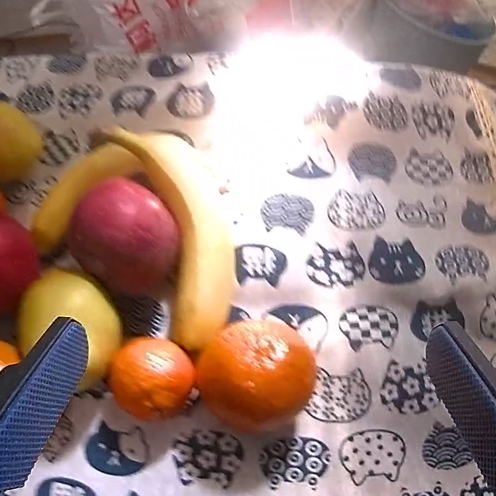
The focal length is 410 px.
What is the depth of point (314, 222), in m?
0.301
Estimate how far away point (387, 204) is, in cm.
30.3
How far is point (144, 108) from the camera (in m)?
0.321
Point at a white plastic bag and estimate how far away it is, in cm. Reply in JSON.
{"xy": [126, 1], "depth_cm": 66.2}
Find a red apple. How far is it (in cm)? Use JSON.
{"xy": [122, 234], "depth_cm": 22.2}
